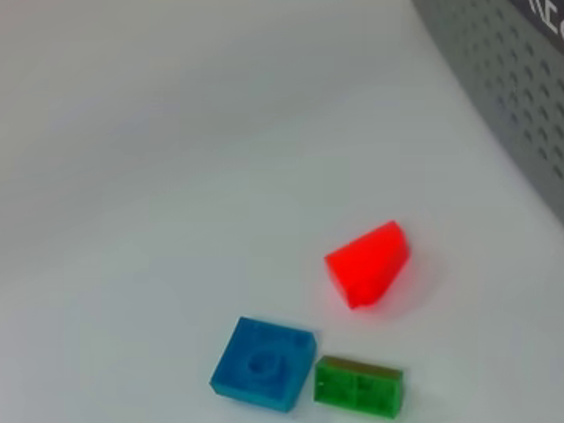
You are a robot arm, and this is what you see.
(1) If the camera were centred on the blue block at pixel (x=265, y=364) and should pan to centre the green block at pixel (x=351, y=386), which pan direction would be an error, right or left?
Solution: Left
(2) Which direction, left or right, in the image should the blue block at pixel (x=265, y=364) be carried to place it onto the green block at pixel (x=351, y=386)?
Solution: Right
